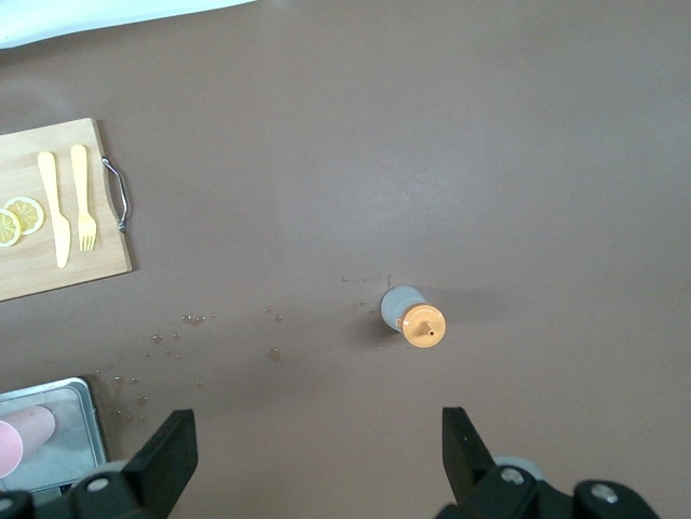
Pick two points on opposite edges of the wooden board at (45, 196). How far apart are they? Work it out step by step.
Real size ≈ 23.9 cm
Opposite edges: (31, 130), (66, 286)
Size in pixels = √((66 − 31)² + (286 − 130)²) = 160 px
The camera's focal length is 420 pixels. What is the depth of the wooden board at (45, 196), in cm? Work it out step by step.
Depth = focal length × real size / size in pixels = 420 × 23.9 / 160 = 62.7 cm
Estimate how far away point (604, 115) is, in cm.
66.9
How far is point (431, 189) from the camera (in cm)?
66.4
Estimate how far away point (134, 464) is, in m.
0.12
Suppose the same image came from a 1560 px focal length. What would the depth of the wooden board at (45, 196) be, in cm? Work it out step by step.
Depth = focal length × real size / size in pixels = 1560 × 23.9 / 160 = 233.0 cm
